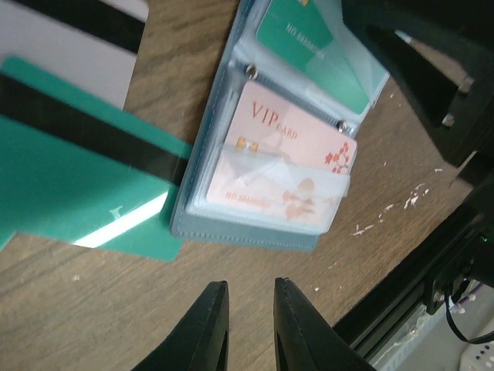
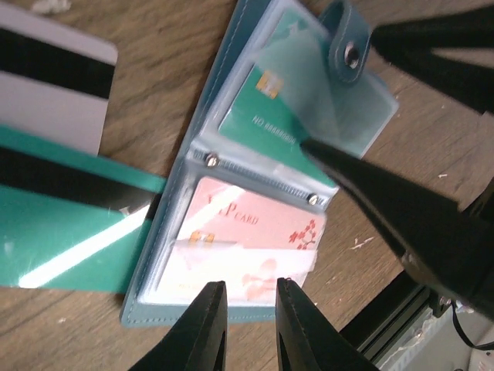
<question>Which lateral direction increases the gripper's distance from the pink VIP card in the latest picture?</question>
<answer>Right.</answer>
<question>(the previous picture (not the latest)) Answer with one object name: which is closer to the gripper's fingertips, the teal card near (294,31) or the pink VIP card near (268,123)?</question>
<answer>The pink VIP card.</answer>
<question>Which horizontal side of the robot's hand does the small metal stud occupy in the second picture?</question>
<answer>Left.</answer>
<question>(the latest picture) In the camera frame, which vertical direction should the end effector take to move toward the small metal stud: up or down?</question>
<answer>Up.</answer>
